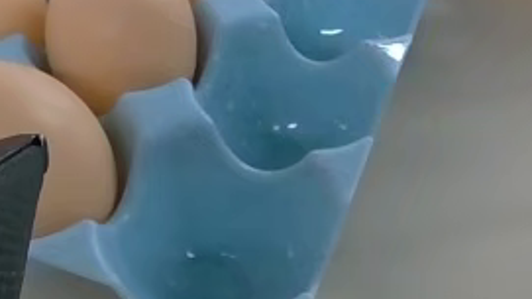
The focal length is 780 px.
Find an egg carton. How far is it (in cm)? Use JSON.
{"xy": [279, 95], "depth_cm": 20.7}
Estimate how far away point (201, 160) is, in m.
0.17
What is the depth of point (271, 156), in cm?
20.2
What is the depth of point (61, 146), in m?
0.16
